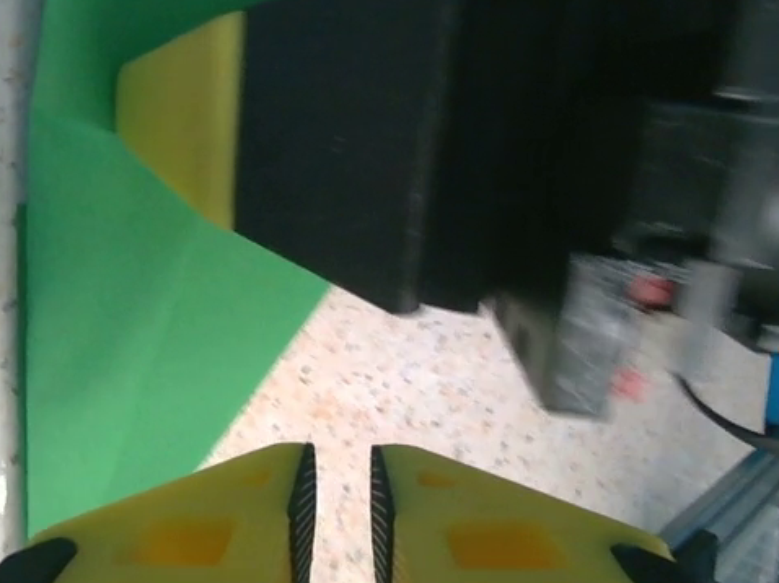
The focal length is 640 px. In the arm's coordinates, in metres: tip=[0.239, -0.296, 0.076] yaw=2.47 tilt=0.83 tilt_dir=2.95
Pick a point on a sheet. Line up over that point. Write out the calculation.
Sheet: at (139, 342)
Spot straight below the gripper: (141, 371)
Error right in the image ≈ 0.000 m
Error up in the image ≈ 0.006 m
Image right, in the arm's axes = (cos(yaw), sin(yaw)) = (cos(2.47), sin(2.47)) = (-0.783, 0.622)
Image up, in the arm's axes = (-sin(yaw), cos(yaw)) = (-0.622, -0.783)
Move = error right × image right + error up × image up = 0.000 × (-0.783, 0.622) + 0.006 × (-0.622, -0.783) = (-0.004, -0.005) m
New position = tip + move = (0.239, -0.296) + (-0.004, -0.005) = (0.235, -0.301) m
Length of the move = √((-0.004)² + (-0.005)²) = 0.006 m
Lined up already (within 0.02 m)? 0.006 < 0.02, so yes
